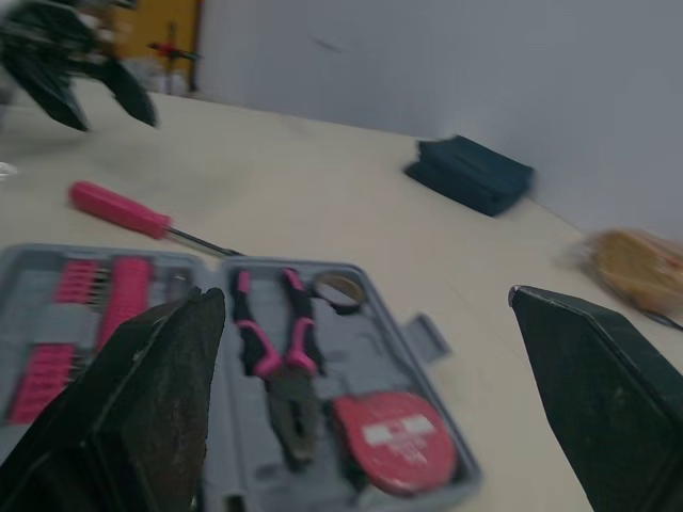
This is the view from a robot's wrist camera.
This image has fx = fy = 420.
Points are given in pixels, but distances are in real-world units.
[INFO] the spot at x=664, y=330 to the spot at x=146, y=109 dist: 0.632 meters
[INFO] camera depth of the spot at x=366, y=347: 0.275 meters
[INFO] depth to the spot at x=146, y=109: 0.392 meters
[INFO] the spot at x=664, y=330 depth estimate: 0.504 meters
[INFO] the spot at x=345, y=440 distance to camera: 0.209 meters
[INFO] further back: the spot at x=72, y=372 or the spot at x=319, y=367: the spot at x=319, y=367
